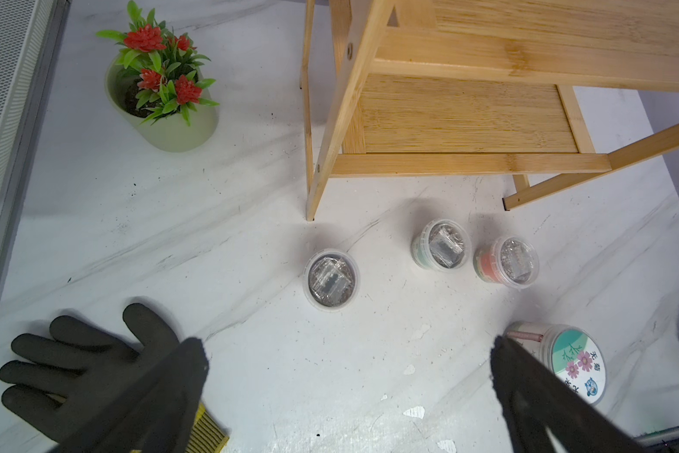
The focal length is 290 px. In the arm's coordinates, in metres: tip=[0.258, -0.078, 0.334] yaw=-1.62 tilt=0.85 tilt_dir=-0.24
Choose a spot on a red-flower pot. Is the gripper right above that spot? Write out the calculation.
Red-flower pot: at (159, 86)
Going straight down, the gripper lands at: (301, 319)
Gap right in the picture ≈ -0.165 m
Gap up in the picture ≈ 0.213 m
Picture right, in the arm's axes = (cos(yaw), sin(yaw)) = (cos(-1.62), sin(-1.62)) = (-0.049, -0.999)
Picture up, in the arm's axes = (-sin(yaw), cos(yaw)) = (0.999, -0.049)
Move = gap right × picture right + gap up × picture up = -0.165 × (-0.049, -0.999) + 0.213 × (0.999, -0.049) = (0.221, 0.154) m
New position = tip + move = (0.258, -0.078) + (0.221, 0.154) = (0.479, 0.076) m
Length of the move = √(0.221² + 0.154²) = 0.269 m
Lined up (within 0.02 m)? 0.269 ≥ 0.02, so no
